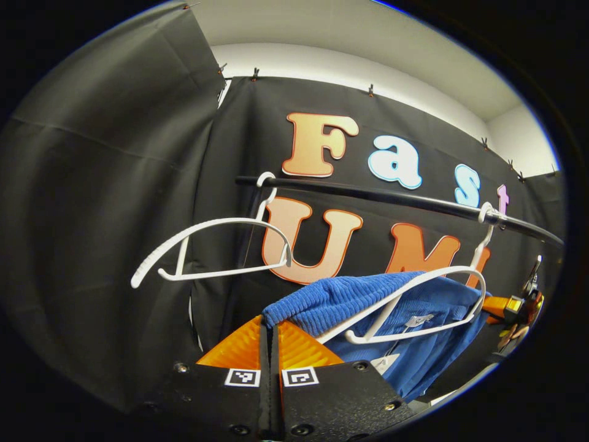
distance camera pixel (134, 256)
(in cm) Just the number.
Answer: 39.8
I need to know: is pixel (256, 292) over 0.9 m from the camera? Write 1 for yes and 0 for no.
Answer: 0
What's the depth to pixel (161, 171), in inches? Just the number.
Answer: 18.8
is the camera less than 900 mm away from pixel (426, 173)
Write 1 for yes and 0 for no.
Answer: 1
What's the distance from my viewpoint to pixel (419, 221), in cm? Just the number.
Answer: 62.3
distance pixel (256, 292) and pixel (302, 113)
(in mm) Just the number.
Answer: 832
